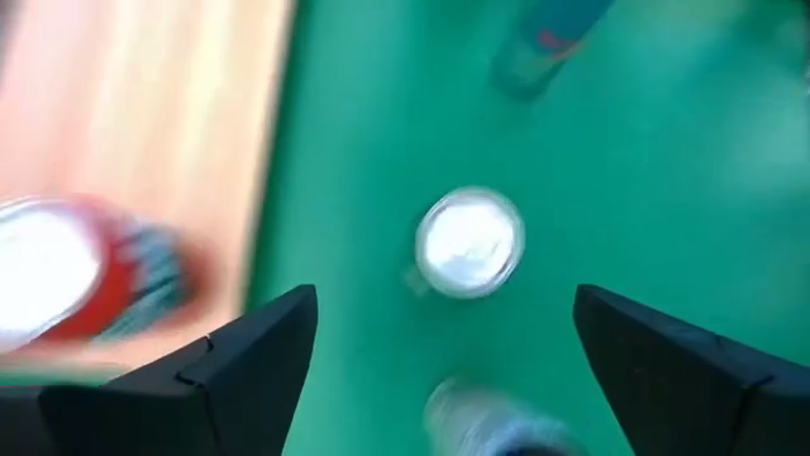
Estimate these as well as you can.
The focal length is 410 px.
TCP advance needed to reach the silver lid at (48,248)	1.8 inches
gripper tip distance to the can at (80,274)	5.7 inches
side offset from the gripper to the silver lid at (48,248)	Left 5.8 inches
